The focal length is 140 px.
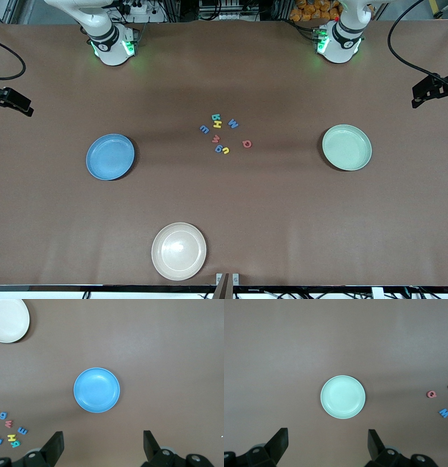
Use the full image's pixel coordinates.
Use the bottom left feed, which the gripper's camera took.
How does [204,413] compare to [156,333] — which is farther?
[204,413]

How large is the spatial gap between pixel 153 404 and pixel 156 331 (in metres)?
0.323

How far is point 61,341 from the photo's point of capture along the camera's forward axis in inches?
22.56

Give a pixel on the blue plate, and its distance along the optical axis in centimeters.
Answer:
(96, 390), 60.2 centimeters

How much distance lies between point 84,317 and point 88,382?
27.3 centimetres

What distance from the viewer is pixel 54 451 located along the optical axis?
0.124 m

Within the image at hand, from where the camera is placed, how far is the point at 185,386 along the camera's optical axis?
617 millimetres

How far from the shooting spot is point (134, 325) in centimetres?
57.3

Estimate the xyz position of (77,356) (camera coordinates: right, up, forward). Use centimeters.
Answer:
(-15.1, 11.8, 58.4)

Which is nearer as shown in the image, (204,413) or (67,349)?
(67,349)

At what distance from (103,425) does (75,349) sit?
0.364m

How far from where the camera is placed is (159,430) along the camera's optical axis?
0.645m

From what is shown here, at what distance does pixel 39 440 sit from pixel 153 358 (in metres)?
0.648

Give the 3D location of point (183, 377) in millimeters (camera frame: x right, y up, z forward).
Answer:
(319, 29, 611)

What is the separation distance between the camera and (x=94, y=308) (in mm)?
558

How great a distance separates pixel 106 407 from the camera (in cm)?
60.4

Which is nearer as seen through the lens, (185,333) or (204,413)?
(185,333)

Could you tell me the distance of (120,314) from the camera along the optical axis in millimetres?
565
